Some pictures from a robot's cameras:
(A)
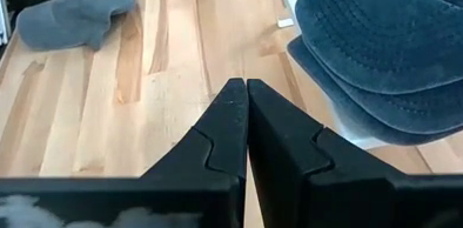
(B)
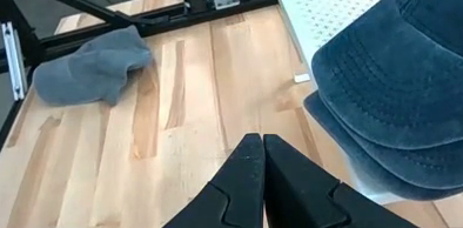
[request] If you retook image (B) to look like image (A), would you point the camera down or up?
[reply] down
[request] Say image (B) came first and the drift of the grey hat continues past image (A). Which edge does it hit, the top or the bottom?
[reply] the top
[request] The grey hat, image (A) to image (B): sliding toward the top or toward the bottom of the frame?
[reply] toward the bottom
